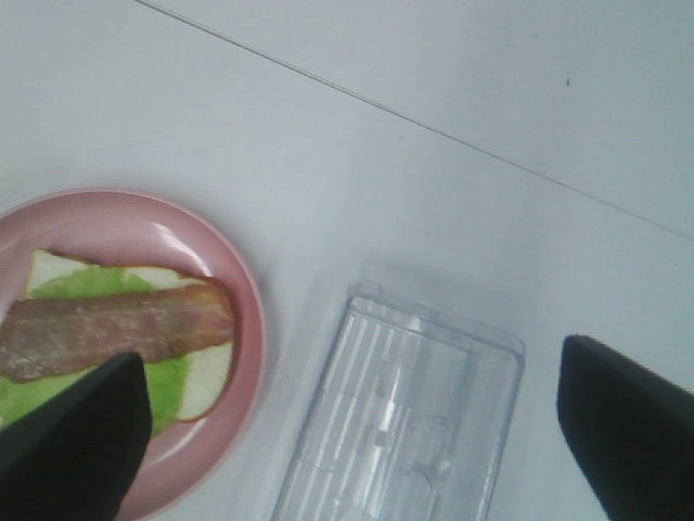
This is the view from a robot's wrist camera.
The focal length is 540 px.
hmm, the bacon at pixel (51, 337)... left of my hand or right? left
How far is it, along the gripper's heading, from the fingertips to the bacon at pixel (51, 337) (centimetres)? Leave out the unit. 18.7
